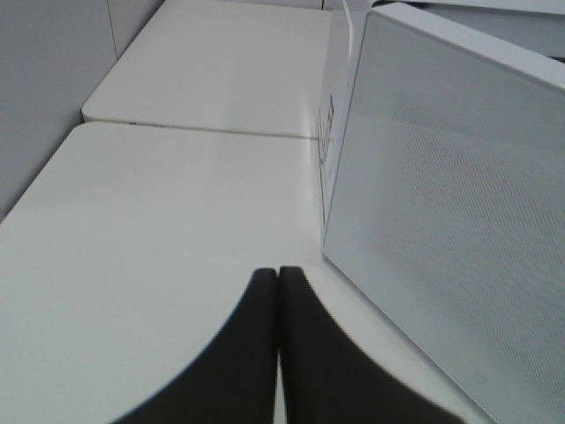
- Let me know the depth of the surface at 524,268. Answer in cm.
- Roughly 27.5 centimetres.
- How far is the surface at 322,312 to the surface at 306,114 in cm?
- It's about 63.3 centimetres.
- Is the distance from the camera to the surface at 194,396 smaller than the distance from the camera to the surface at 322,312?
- yes
